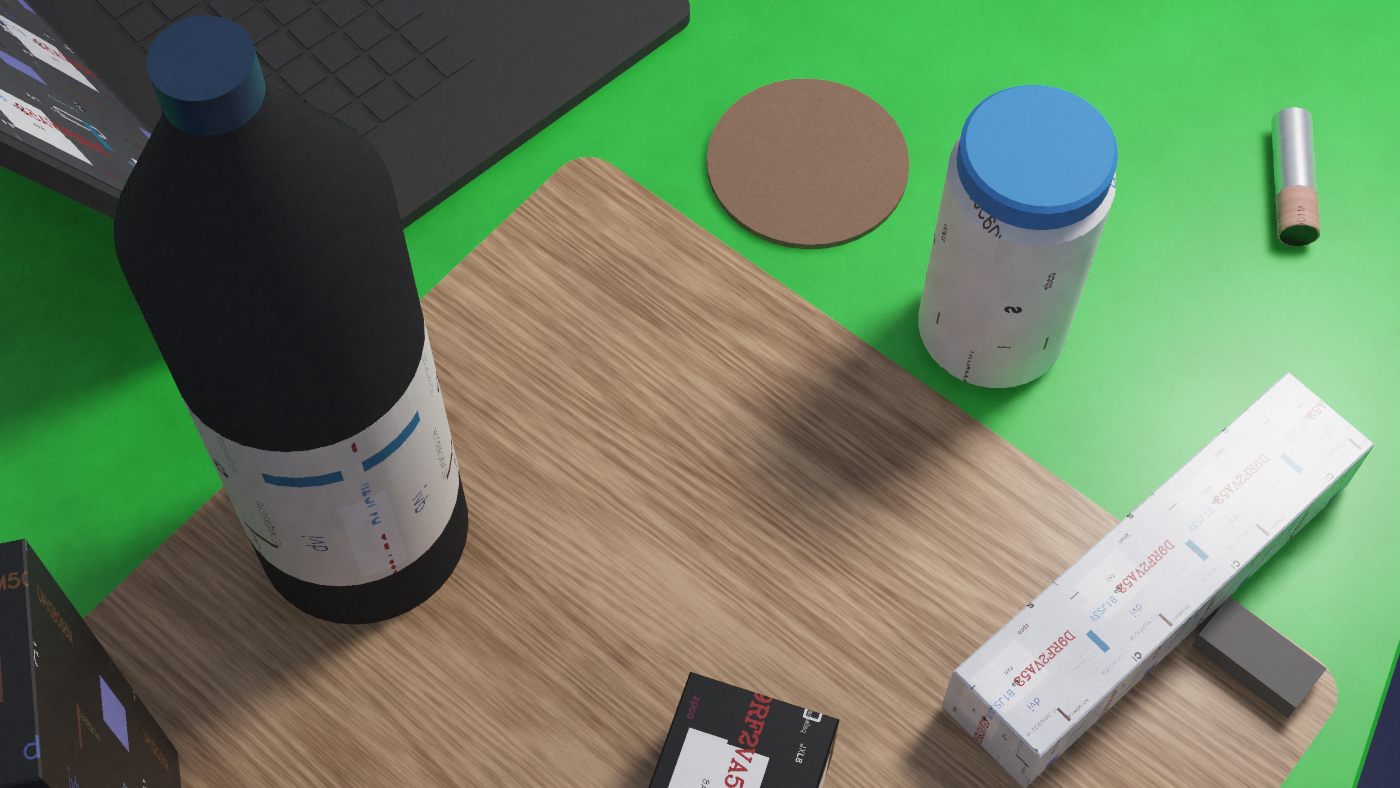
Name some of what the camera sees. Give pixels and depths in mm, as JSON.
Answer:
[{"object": "block", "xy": [1259, 657], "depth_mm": 782}, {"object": "box", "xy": [1153, 578], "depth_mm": 768}]

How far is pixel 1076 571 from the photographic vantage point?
769 mm

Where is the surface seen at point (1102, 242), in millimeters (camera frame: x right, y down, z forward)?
(182, -69, 891)

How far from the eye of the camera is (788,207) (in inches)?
35.21

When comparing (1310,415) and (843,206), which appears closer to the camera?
(1310,415)

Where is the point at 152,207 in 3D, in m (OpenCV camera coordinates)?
(-0.162, -0.055, 0.583)

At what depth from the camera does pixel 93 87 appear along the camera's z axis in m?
0.88

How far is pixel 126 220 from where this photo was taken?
60.0cm

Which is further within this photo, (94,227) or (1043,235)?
(94,227)

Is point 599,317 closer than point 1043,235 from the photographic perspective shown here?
No

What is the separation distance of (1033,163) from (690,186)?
0.682 ft

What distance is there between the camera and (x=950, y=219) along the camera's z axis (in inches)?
30.38

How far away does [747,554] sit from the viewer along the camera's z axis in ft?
2.67

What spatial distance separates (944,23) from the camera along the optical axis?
95.1 cm

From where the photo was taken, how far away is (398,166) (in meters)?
0.90

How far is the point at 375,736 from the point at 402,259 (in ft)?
0.76

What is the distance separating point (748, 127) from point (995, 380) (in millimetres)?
174

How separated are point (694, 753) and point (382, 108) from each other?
1.154 ft
